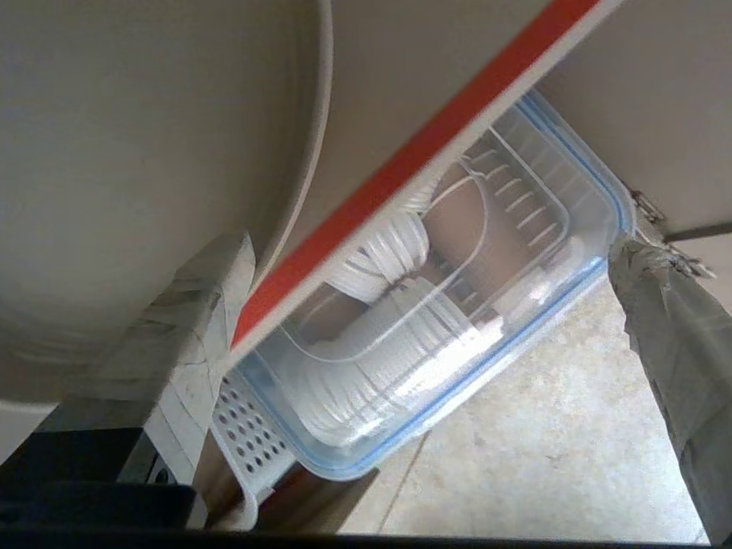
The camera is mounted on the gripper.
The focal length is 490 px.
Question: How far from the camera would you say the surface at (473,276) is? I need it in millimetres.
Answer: 358 mm

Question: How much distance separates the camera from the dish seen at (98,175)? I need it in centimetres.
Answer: 17.9 cm

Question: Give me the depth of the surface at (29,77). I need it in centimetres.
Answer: 18.6 cm

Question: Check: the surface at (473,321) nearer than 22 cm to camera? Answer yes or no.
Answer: no

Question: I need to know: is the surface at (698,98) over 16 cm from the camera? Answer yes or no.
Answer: yes

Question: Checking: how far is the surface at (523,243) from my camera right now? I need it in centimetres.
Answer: 33.9 cm

